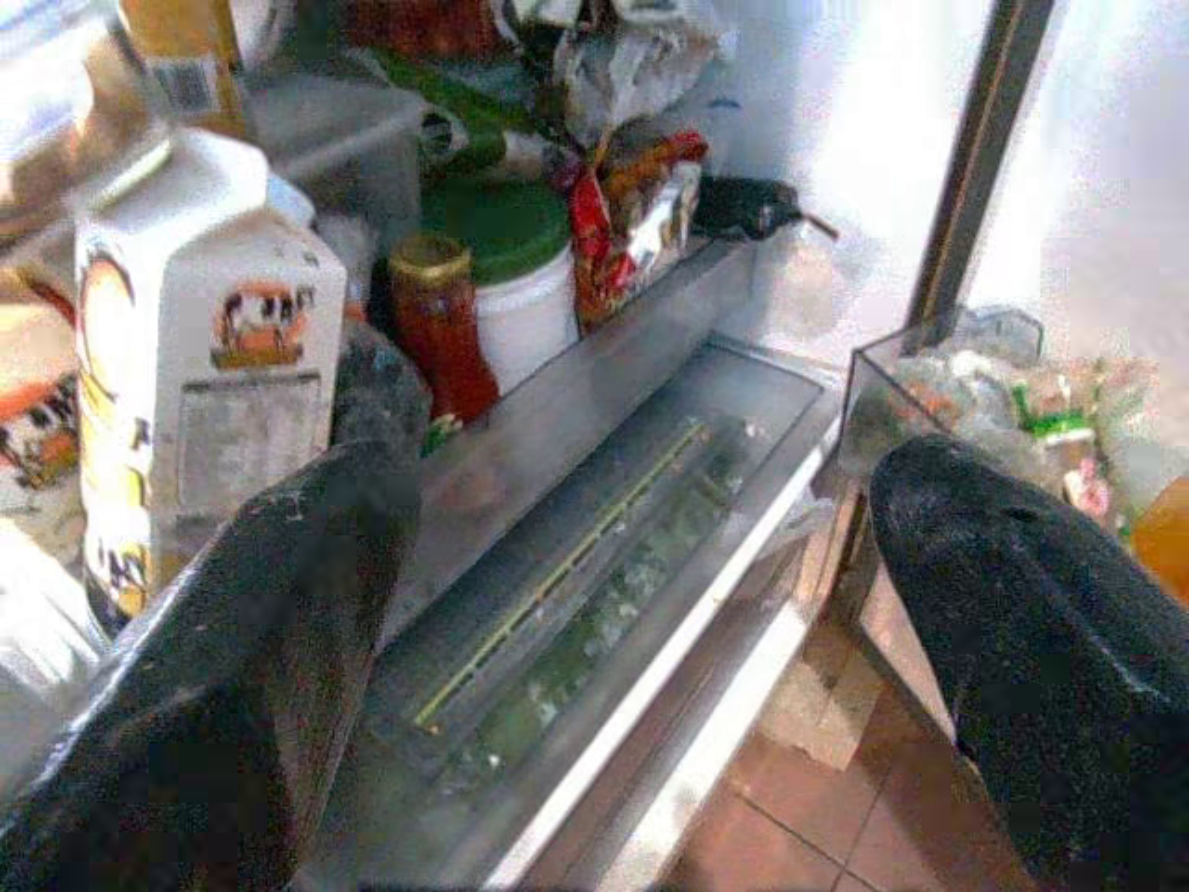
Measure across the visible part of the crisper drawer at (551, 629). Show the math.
Real size ≈ 13.1 cm
Endpoints: (470, 568), (650, 703)
Apparent size = √((650 - 470)² + (703 - 568)²) = 225 px
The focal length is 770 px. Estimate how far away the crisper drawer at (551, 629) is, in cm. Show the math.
Distance = focal length · real size / apparent size = 770 · 13.1 / 225 = 44.8 cm
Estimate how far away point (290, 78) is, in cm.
38.6
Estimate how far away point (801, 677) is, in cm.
77.9
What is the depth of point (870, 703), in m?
0.761
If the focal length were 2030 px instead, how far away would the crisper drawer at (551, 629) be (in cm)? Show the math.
Distance = focal length · real size / apparent size = 2030 · 13.1 / 225 = 118.2 cm
